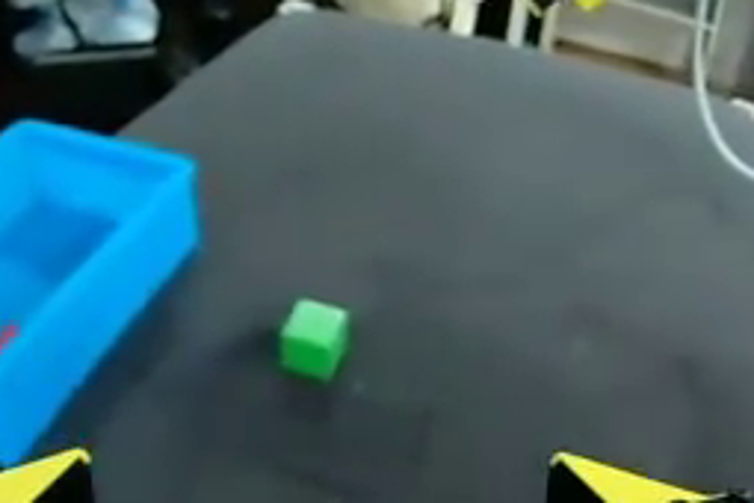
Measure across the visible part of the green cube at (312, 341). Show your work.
True span ≈ 4.3 cm
Opposite edges: (304, 373), (324, 302)
Span in the image = √((324 − 304)² + (373 − 302)²) = 74 px
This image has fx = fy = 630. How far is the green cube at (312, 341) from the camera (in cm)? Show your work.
Distance from the camera = focal length × true span ÷ span in the image = 630 × 4.3 ÷ 74 = 36.6 cm
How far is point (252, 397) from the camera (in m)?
0.35
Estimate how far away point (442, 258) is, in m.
0.45
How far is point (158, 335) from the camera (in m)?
0.38
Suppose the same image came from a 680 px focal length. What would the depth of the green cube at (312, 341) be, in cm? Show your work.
Distance from the camera = focal length × true span ÷ span in the image = 680 × 4.3 ÷ 74 = 39.5 cm
